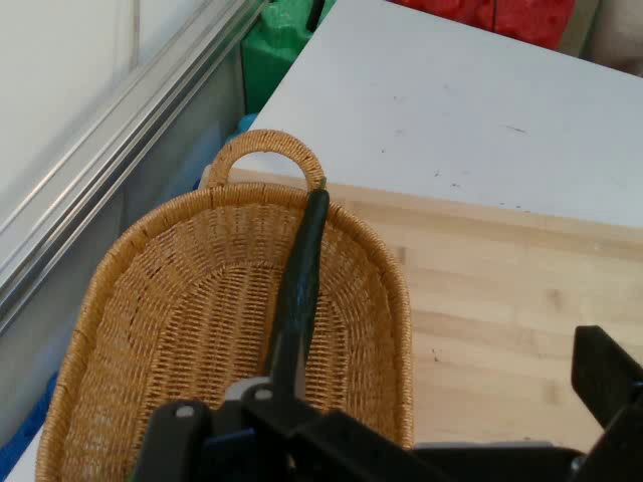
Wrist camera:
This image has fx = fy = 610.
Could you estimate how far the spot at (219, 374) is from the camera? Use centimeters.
Estimated at 53.2 centimeters.
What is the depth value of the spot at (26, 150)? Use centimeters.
The spot at (26, 150) sits about 63.4 centimeters away.
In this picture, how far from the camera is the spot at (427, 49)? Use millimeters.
818 millimeters, roughly.
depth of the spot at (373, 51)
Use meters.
Estimated at 0.810 meters.
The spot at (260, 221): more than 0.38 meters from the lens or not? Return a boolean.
true
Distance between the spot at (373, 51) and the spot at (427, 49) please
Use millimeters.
It comes to 74 millimeters.
